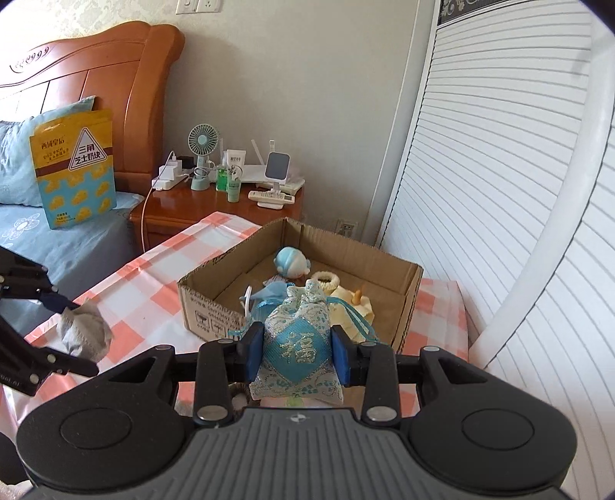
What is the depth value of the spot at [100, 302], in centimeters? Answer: approximately 35.6 centimetres
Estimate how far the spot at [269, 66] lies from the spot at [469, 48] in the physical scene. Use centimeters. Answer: approximately 64.8 centimetres
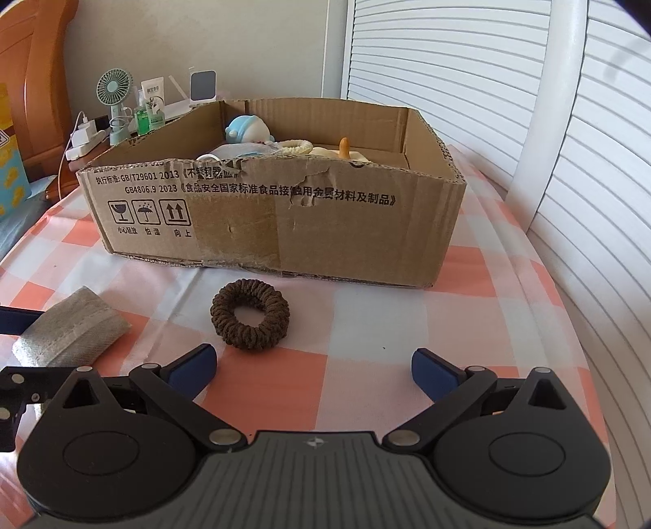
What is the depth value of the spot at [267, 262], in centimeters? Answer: approximately 18.8 centimetres
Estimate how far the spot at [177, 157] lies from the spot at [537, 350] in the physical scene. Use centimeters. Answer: approximately 36.0 centimetres
